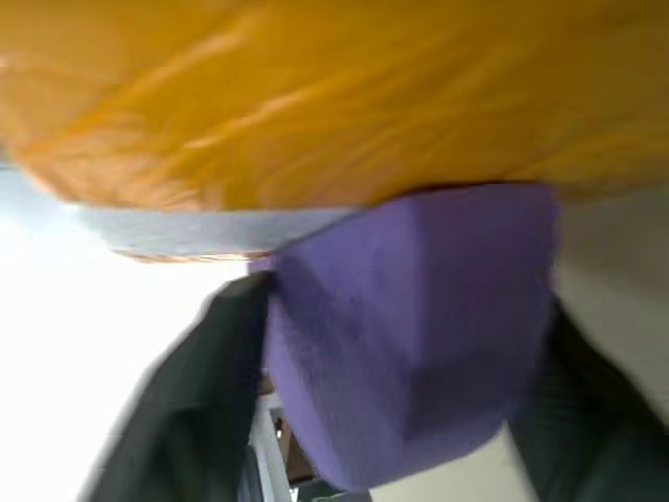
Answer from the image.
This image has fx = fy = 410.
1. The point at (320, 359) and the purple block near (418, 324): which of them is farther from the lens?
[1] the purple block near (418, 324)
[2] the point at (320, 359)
2
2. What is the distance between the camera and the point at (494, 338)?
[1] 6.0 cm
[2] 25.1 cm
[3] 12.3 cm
1
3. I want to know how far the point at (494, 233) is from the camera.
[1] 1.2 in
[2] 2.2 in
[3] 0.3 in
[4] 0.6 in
2
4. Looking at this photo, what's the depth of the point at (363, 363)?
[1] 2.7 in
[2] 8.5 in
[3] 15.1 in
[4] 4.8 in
1
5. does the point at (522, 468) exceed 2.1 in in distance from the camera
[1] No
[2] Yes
2
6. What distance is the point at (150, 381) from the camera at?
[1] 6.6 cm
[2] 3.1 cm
1
